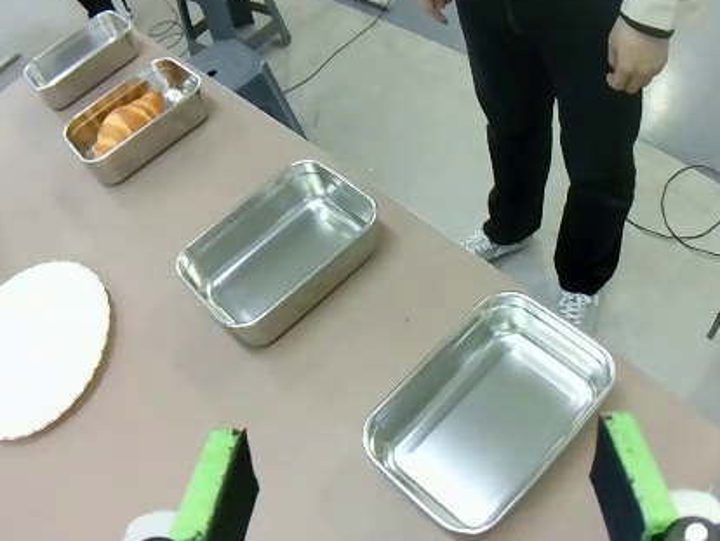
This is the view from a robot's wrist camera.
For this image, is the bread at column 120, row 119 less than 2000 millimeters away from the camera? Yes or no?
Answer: Yes
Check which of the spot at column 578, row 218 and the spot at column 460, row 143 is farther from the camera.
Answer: spot at column 460, row 143
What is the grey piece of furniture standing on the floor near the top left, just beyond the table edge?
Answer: A plastic stool
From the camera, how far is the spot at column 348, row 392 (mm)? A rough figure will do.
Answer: 546
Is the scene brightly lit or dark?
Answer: The scene is brightly lit.
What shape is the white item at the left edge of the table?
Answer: Round
